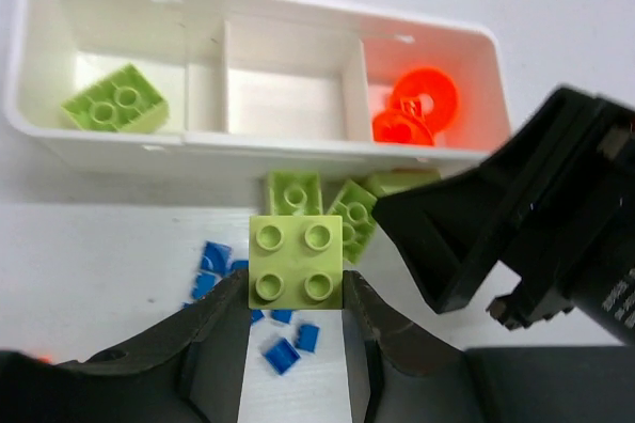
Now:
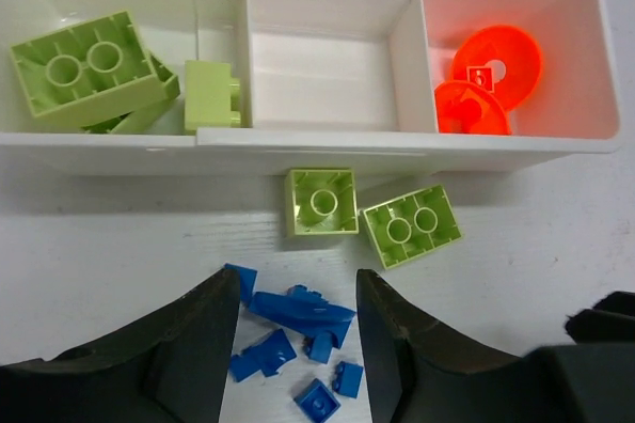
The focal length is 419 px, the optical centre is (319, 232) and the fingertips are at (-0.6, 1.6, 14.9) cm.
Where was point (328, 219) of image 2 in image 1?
[298, 209]
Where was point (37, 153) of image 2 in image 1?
[59, 145]
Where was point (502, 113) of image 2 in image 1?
[429, 136]
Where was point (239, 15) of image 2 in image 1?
[220, 55]
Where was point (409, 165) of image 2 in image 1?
[357, 168]
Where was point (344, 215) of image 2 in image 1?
[311, 206]
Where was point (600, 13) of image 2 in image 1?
[497, 60]
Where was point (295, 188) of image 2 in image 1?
[272, 185]
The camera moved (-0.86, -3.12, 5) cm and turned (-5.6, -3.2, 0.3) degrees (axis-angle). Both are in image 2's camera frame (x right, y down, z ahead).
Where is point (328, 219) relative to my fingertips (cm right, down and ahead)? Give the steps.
Same point in image 1: (298, 209)
Lens distortion: small
With the camera's turn undone = (298, 209) rotated by (5.6, 3.2, -0.3) degrees = (321, 168)
Disparity in y = 168 - 219 = -51 px
Pixels from centre = 168 - 232 = -64 px
Depth = (focal length · move down - pixels from centre · move ahead) / disparity = (419 · (-3.12) - (-64) · 5) / (-51) = (-1307.28 - (-320)) / (-51) = -987.28 / (-51) = 19.4 cm
Right of the camera = (x - centre x) · depth / focal length = (328 - 319) · 19.4 / 419 = 0.4 cm
Down from the camera = (y - centre y) · depth / focal length = (219 - 232) · 19.4 / 419 = -0.6 cm
From the fingertips = (right, down, depth) - fingertips = (0.4, -0.6, 19.4) - (-0.6, 1.6, 14.9) = (1.0, -2.2, 4.5) cm
Would the fingertips close on that exact spot? no
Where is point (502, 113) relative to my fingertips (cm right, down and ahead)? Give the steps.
Same point in image 1: (429, 136)
Lens distortion: small
With the camera's turn undone = (429, 136) rotated by (5.6, 3.2, -0.3) degrees = (457, 89)
Disparity in x = 457 - 502 = -45 px
Pixels from centre = 457 - 319 = 138 px
Depth = (focal length · move right - pixels from centre · move ahead) / disparity = (419 · (-0.86) - 138 · 5) / (-45) = (-360.34 - 690) / (-45) = -1050.34 / (-45) = 23.3 cm
Right of the camera = (x - centre x) · depth / focal length = (502 - 319) · 23.3 / 419 = 10.2 cm
Down from the camera = (y - centre y) · depth / focal length = (113 - 232) · 23.3 / 419 = -6.6 cm
From the fingertips = (right, down, depth) - fingertips = (10.2, -6.6, 23.3) - (-0.6, 1.6, 14.9) = (10.8, -8.2, 8.4) cm
Would the fingertips close on that exact spot? no
